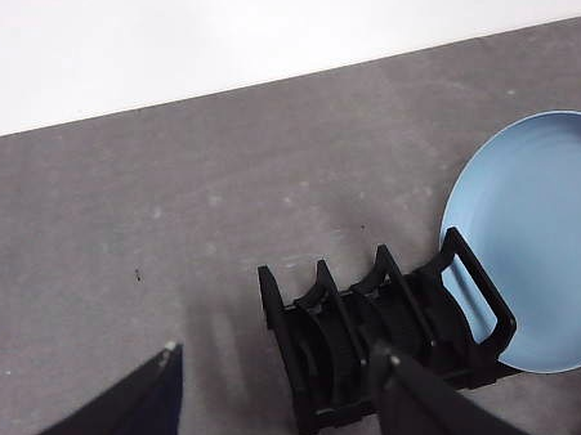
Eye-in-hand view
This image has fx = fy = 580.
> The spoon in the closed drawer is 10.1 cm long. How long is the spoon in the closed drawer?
10.1 cm
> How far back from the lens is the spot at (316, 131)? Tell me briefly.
Close to 74.0 centimetres.
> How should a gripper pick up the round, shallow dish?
Grasp it gently by the rim
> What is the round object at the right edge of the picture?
A plate
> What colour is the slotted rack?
Black
